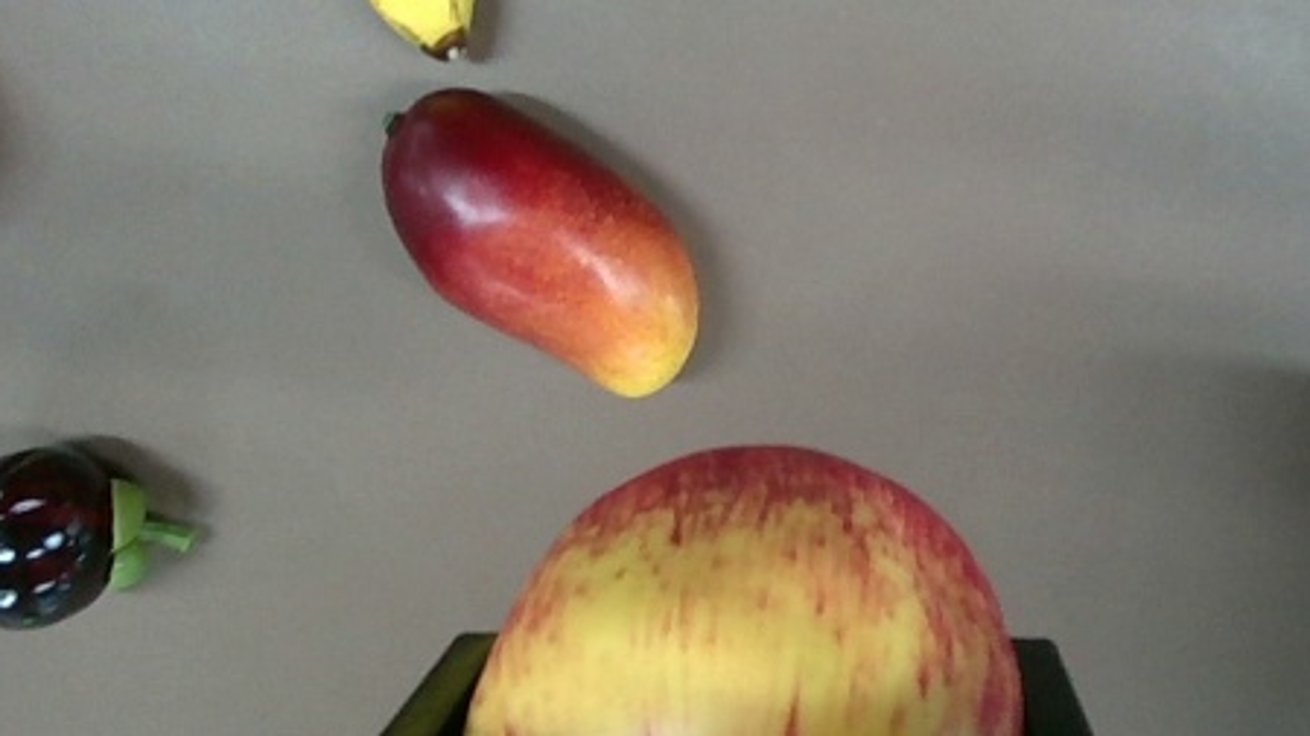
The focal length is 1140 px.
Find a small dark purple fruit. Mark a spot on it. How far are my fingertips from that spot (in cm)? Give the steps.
Where the fingertips would meet: pixel (752, 720), depth ~ 16.4 cm
Small dark purple fruit: pixel (45, 530), depth ~ 38.1 cm
Forward = object depth - fingertip depth = 38.1 - 16.4 = 21.7 cm
Right of the fingertips ~ -25.4 cm
Down from the fingertips ~ 1.8 cm
Total distance = sqrt(forward**2 + right**2 + down**2) = sqrt(21.7**2 + (-25.4)**2 + 1.8**2) = 33.5 cm
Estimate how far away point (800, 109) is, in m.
0.40
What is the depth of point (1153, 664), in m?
0.46
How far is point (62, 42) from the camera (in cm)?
38.5
